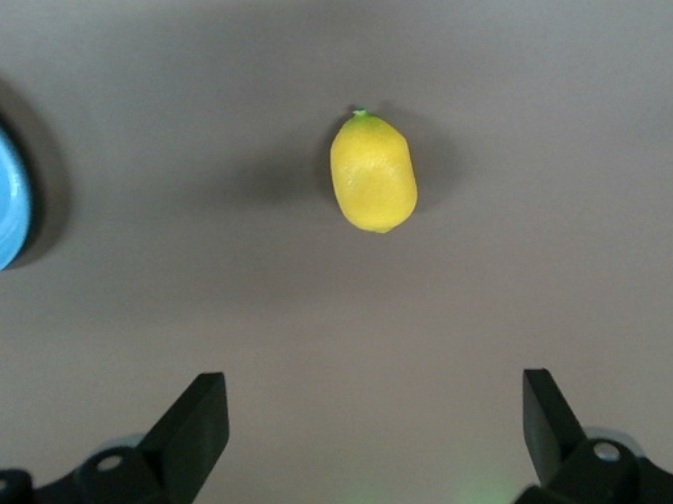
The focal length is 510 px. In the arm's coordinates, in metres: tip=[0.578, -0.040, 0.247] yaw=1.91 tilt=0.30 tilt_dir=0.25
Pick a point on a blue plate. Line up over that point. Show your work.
Blue plate: pixel (11, 197)
Going straight down, the gripper lands at: (397, 162)
Gap right in the image ≈ -0.313 m
Gap up in the image ≈ -0.040 m
Image right, in the arm's axes = (cos(yaw), sin(yaw)) = (cos(1.91), sin(1.91)) = (-0.333, 0.943)
Image up, in the arm's axes = (-sin(yaw), cos(yaw)) = (-0.943, -0.333)
Move = gap right × image right + gap up × image up = -0.313 × (-0.333, 0.943) + (-0.040) × (-0.943, -0.333) = (0.142, -0.282) m
New position = tip + move = (0.578, -0.040) + (0.142, -0.282) = (0.720, -0.322) m
Length of the move = √(0.142² + (-0.282)²) = 0.316 m
Lined up to begin with (within 0.02 m)? 0.316 ≥ 0.02, so no
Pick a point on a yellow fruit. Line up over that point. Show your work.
Yellow fruit: pixel (375, 188)
Going straight down, the gripper lands at: (397, 162)
Gap right in the image ≈ -0.015 m
Gap up in the image ≈ -0.017 m
Image right, in the arm's axes = (cos(yaw), sin(yaw)) = (cos(1.91), sin(1.91)) = (-0.333, 0.943)
Image up, in the arm's axes = (-sin(yaw), cos(yaw)) = (-0.943, -0.333)
Move = gap right × image right + gap up × image up = -0.015 × (-0.333, 0.943) + (-0.017) × (-0.943, -0.333) = (0.021, -0.008) m
New position = tip + move = (0.578, -0.040) + (0.021, -0.008) = (0.599, -0.048) m
Length of the move = √(0.021² + (-0.008)²) = 0.022 m
Lined up to begin with (within 0.02 m)? 0.022 ≥ 0.02, so no
